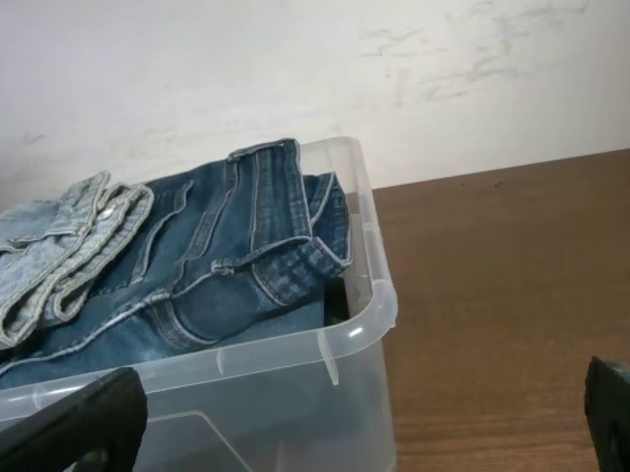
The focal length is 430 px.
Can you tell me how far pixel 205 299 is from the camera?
0.777 ft

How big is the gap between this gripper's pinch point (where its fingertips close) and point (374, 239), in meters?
0.14

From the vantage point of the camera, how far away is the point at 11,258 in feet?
1.13

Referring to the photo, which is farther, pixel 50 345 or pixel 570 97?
pixel 570 97

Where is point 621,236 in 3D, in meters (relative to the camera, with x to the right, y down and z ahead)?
(0.301, 0.001, 0.394)

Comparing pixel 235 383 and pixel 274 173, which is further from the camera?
pixel 274 173

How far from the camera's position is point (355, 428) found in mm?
244

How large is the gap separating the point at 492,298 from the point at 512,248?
0.08 metres

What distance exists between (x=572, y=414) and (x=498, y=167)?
409 millimetres

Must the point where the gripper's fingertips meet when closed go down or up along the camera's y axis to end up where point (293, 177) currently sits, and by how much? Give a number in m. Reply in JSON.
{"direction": "up", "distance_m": 0.081}

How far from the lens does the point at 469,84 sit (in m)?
0.54

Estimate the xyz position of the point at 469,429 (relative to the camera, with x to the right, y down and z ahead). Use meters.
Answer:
(0.100, 0.125, 0.267)

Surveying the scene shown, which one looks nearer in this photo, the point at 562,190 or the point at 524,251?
the point at 524,251

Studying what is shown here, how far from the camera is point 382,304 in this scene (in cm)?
17.9

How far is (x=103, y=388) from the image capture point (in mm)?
83

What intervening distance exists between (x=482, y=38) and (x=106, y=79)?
50.8cm

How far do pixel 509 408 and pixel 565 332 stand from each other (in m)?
0.09

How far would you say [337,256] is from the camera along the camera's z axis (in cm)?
23.7

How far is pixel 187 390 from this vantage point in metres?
0.21

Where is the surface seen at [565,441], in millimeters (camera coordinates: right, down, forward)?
(150, 123, 243)

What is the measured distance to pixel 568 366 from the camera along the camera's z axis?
28.6 centimetres

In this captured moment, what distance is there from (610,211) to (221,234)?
0.41 m

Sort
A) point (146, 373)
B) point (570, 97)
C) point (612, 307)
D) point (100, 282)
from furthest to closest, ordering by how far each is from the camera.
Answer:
1. point (570, 97)
2. point (612, 307)
3. point (100, 282)
4. point (146, 373)

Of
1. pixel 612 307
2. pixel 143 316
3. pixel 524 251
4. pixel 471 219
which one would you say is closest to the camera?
pixel 143 316

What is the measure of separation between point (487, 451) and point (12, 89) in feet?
2.44

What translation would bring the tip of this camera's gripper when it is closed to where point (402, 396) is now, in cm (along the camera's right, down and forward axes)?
(5.6, 8.1, 20.8)

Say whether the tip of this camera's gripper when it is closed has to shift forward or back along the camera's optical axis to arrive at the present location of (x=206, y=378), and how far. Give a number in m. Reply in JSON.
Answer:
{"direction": "forward", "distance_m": 0.092}
